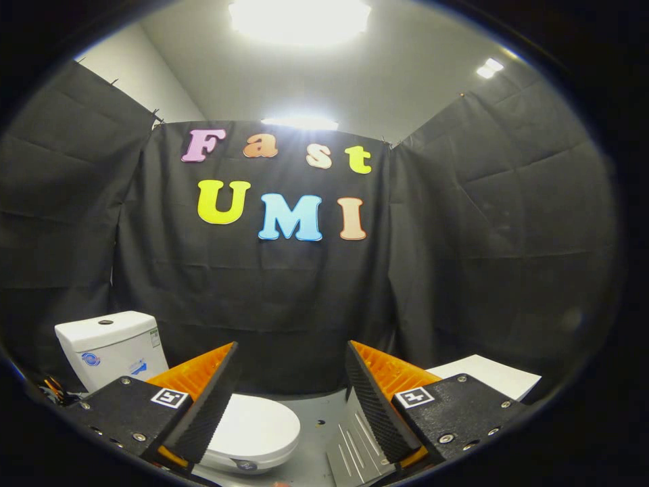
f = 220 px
In this photo, of the spot at (x=135, y=195) and the spot at (x=163, y=125), the one closer to the camera is the spot at (x=135, y=195).
The spot at (x=269, y=141) lies at roughly 132.6 centimeters from the camera.
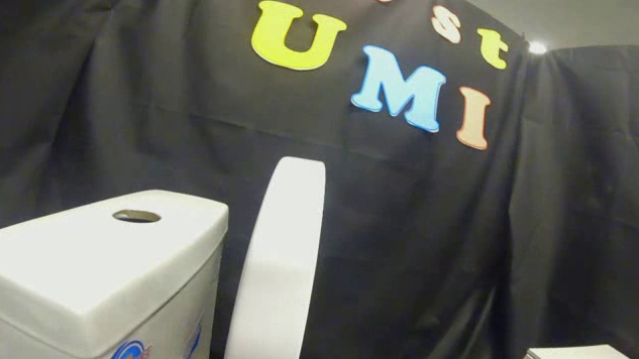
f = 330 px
In this photo, of the spot at (x=514, y=72) and the spot at (x=237, y=45), the one closer to the camera is the spot at (x=237, y=45).
The spot at (x=25, y=173) lies at roughly 63.4 centimeters from the camera.
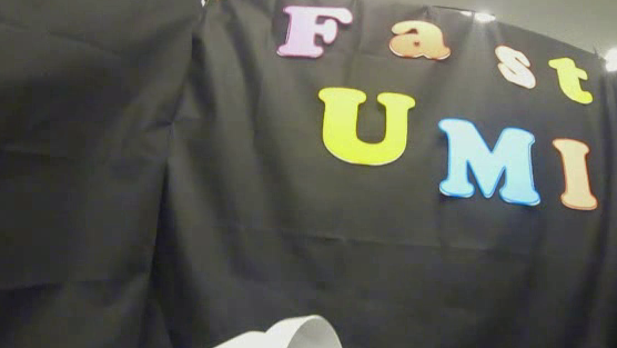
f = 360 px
In this photo, of the spot at (x=26, y=291) and the spot at (x=412, y=204), the one closer to the camera is the spot at (x=26, y=291).
The spot at (x=354, y=296) lies at roughly 98.0 centimeters from the camera.
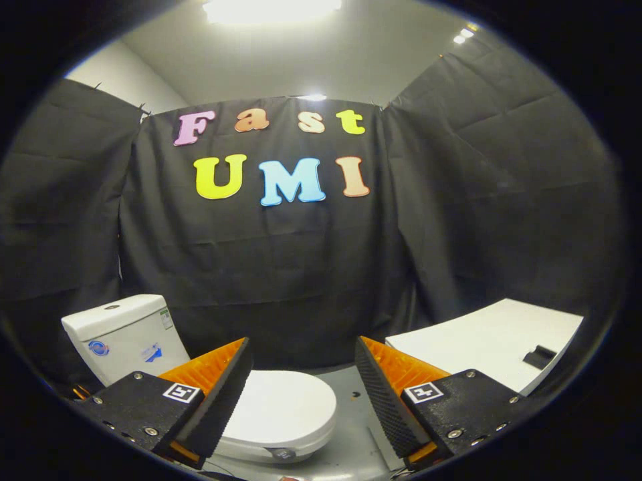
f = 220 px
The spot at (x=337, y=259) lies at roughly 108.8 centimeters from the camera.
